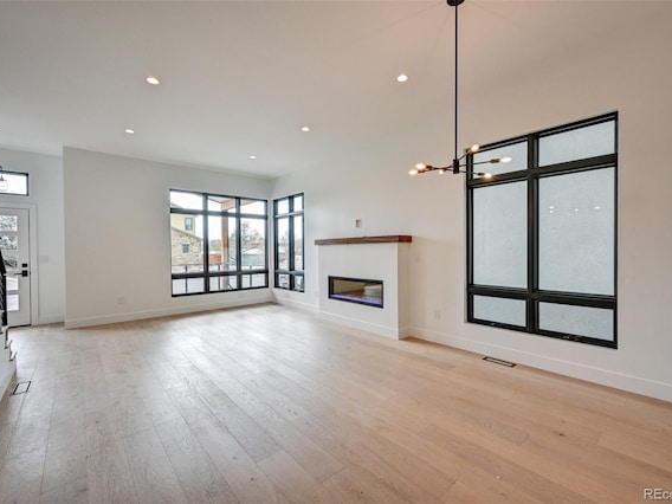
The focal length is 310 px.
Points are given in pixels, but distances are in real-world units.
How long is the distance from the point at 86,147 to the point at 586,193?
24.4 ft

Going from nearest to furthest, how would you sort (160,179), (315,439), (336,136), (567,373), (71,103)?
(315,439) → (567,373) → (71,103) → (336,136) → (160,179)

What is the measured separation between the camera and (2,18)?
2456 mm

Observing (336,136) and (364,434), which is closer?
(364,434)

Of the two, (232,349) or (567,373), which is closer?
(567,373)

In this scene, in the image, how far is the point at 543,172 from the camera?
11.1 feet

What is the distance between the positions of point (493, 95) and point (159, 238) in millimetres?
6382

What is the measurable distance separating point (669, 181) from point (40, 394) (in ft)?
19.9

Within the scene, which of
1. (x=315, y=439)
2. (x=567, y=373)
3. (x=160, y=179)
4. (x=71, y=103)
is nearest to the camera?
(x=315, y=439)

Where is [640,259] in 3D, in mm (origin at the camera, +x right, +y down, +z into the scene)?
(2794, 70, 2755)

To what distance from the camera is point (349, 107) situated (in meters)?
3.99

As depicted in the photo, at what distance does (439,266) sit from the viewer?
428 cm

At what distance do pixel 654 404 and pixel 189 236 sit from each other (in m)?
7.51

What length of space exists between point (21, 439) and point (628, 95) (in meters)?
5.77

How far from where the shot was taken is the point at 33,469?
1978 mm

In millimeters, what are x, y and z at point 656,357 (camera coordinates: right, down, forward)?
(2872, 949, 2694)

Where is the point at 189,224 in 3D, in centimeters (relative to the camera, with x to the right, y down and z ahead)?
(-321, -61, 681)

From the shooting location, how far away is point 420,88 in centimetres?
354

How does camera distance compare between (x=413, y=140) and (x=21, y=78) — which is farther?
(x=413, y=140)

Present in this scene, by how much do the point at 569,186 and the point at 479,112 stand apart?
1.39 metres

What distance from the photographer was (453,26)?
2.58 m

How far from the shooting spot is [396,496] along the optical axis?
66.7 inches

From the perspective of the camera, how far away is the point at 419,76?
3.29m
